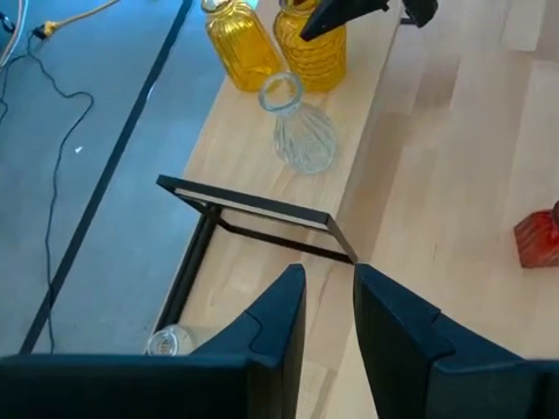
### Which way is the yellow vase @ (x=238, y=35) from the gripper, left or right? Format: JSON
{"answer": "left"}

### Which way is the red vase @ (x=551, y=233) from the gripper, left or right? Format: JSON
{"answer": "right"}

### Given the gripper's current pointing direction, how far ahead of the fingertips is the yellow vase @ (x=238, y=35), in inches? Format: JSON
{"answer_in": 12.7}

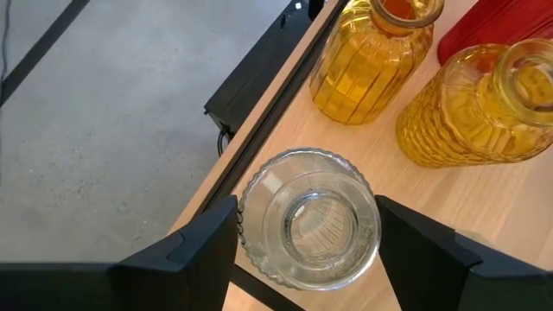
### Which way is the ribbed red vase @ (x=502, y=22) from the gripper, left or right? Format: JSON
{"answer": "right"}

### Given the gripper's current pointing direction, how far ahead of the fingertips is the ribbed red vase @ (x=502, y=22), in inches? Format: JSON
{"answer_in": 4.4}

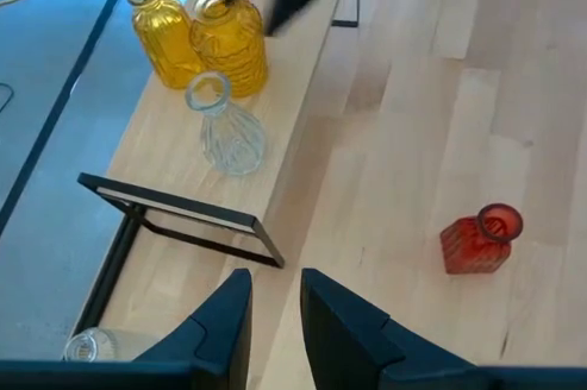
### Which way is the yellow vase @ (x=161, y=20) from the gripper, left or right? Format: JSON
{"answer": "left"}

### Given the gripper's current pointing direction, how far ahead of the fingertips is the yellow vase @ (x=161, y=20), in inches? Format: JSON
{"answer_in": 12.7}

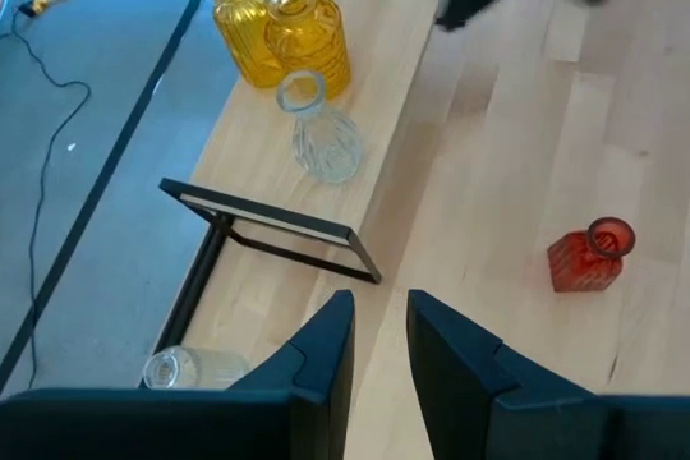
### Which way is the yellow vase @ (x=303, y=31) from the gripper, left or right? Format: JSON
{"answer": "left"}

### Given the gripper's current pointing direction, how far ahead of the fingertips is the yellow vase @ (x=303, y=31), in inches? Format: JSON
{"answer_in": 12.0}

